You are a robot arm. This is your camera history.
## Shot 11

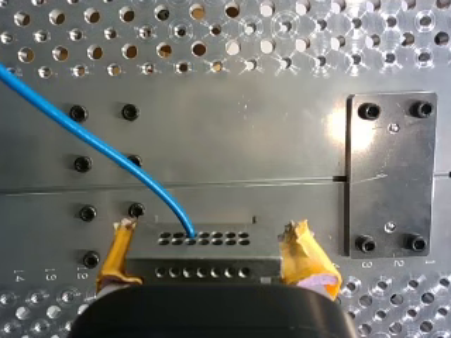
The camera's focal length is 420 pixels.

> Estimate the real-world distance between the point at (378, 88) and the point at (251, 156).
84 millimetres.
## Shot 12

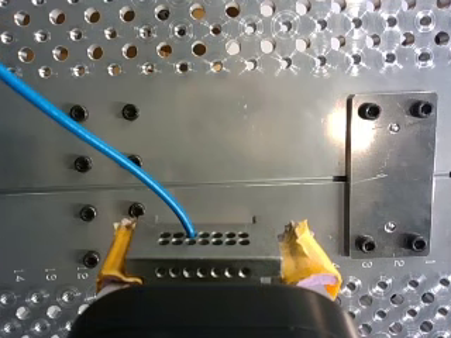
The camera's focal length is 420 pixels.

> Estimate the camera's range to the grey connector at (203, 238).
113 millimetres.
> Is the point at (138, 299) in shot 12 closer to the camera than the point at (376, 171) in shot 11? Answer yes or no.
Yes.
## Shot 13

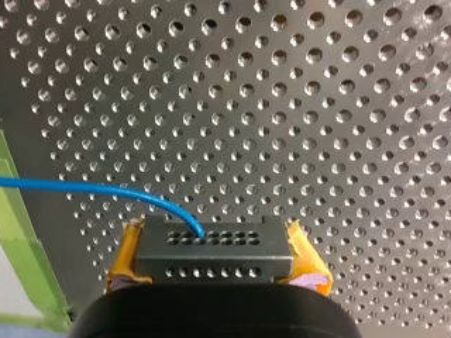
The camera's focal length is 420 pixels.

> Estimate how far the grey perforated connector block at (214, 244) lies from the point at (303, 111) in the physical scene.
177 millimetres.
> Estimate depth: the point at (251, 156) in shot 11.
259 millimetres.
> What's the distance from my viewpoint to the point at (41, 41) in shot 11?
242 millimetres.
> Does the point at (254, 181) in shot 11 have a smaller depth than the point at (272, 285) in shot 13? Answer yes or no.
No.
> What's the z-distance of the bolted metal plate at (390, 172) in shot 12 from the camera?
260 millimetres.
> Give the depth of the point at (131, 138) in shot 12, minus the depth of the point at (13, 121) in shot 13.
-54 millimetres.
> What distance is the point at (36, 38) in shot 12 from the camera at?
242 millimetres.
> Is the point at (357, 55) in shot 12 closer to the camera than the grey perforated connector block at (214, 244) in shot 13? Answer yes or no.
No.
